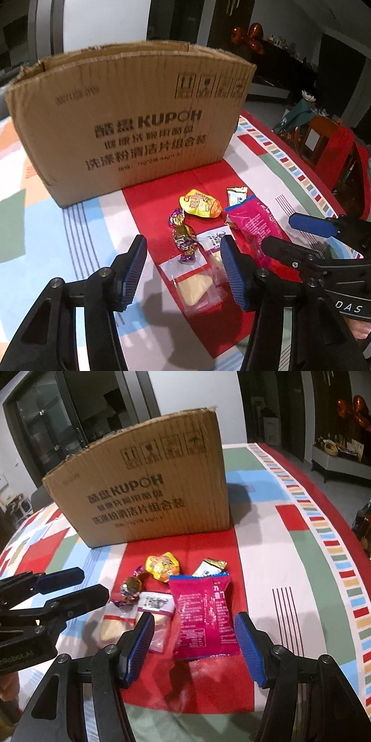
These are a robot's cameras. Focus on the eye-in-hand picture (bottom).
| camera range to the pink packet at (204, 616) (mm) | 132 |
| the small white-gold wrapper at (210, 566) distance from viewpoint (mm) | 179 |
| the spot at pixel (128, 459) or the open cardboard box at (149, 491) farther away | open cardboard box at (149, 491) |
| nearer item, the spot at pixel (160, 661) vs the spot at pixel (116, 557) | spot at pixel (160, 661) |
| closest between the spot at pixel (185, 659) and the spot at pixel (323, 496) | spot at pixel (185, 659) |
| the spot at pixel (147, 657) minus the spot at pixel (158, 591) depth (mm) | -43 |
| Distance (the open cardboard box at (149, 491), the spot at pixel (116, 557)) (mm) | 111 |
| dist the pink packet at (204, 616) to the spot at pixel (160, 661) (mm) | 60 |
